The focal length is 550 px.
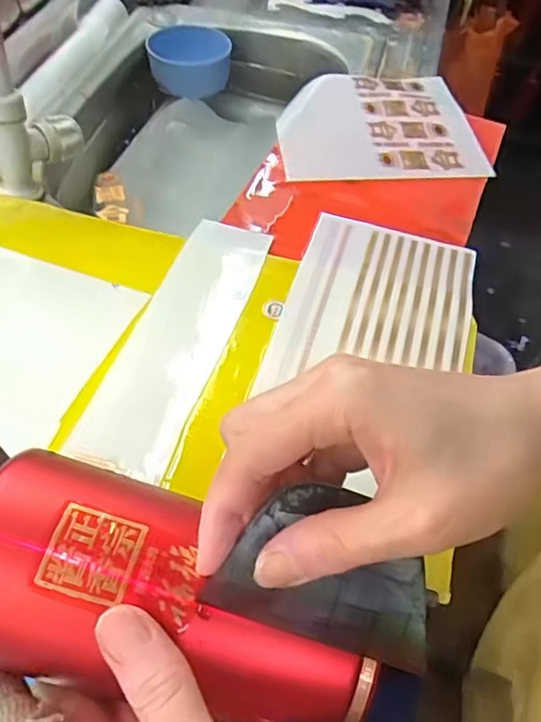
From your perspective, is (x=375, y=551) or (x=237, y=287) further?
(x=237, y=287)

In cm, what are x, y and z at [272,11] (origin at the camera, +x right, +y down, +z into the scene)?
(0.3, -50.8, 79.8)

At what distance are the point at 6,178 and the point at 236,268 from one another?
244 millimetres

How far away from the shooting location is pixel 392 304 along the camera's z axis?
0.456 meters

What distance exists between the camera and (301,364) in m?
0.422

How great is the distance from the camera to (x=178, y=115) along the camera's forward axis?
2.279 feet

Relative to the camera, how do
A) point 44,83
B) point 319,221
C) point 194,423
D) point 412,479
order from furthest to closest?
point 44,83
point 319,221
point 194,423
point 412,479

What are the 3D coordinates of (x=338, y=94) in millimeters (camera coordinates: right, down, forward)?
(83, -326, 671)

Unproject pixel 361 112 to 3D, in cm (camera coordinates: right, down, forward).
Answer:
(10.6, -28.9, 63.9)

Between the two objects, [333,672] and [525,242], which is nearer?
[333,672]

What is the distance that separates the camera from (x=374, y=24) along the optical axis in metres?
0.796

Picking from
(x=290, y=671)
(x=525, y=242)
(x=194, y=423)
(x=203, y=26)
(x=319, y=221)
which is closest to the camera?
(x=290, y=671)

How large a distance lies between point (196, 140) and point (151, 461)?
1.552 ft

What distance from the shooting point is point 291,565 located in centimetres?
19.7

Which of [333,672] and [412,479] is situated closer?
[412,479]

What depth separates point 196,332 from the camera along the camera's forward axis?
1.419 feet

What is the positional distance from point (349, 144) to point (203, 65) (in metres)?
0.274

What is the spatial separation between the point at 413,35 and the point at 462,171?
33.4 centimetres

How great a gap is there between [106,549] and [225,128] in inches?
26.45

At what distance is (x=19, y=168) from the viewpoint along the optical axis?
20.33 inches

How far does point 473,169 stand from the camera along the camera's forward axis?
0.577 m

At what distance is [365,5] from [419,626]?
0.890m

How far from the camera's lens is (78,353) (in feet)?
1.421
